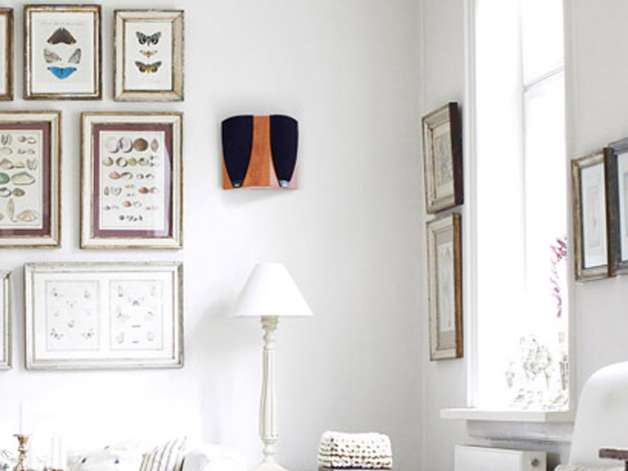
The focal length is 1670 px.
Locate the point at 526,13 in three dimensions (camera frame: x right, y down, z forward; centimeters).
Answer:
(82, -85, 640)

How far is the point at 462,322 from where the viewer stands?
6522 mm

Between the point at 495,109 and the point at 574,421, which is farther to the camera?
the point at 495,109

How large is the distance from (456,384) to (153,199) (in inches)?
59.8

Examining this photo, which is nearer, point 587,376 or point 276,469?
point 587,376

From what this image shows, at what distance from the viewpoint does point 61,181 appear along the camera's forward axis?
7048 millimetres

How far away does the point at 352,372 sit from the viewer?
7.11 meters

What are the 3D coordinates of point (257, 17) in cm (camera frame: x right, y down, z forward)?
(-24, -94, 719)

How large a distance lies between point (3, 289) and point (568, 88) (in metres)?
2.69

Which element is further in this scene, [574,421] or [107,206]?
[107,206]

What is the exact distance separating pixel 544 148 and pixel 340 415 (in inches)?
62.2

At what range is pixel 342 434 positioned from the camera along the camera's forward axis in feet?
21.5

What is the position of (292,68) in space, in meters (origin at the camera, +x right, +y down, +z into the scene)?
(-0.09, -0.72, 7.19)

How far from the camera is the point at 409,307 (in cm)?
717

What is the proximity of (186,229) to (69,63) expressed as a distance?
852 millimetres

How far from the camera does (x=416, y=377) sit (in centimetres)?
715

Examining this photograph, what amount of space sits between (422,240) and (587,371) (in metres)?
1.85

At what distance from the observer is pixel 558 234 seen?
6073 millimetres

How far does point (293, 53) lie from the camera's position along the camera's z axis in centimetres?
720

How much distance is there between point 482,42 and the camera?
6.45 meters

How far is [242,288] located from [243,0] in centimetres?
125
